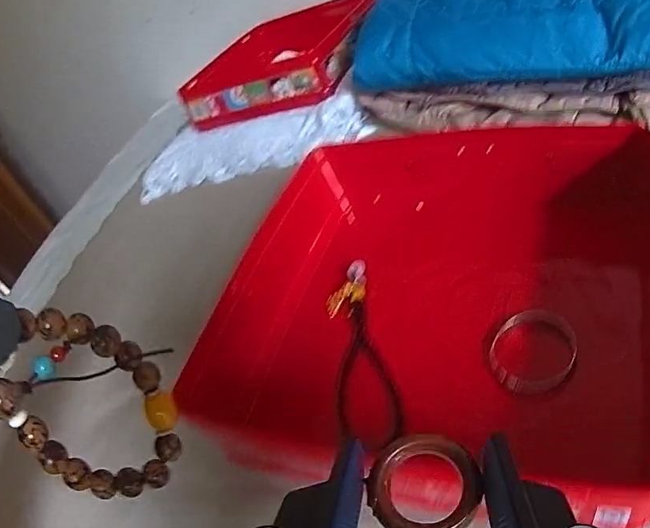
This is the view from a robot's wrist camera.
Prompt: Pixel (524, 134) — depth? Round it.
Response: Roughly 0.30 meters.

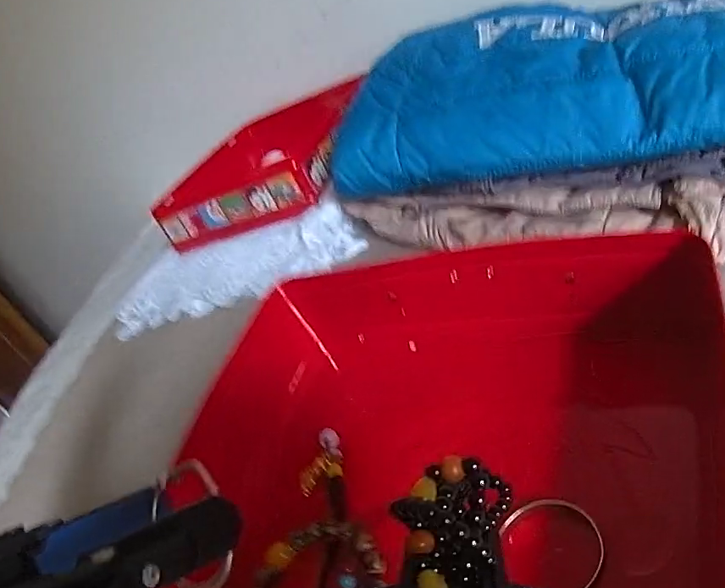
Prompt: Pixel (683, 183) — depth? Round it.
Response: Roughly 0.28 meters.

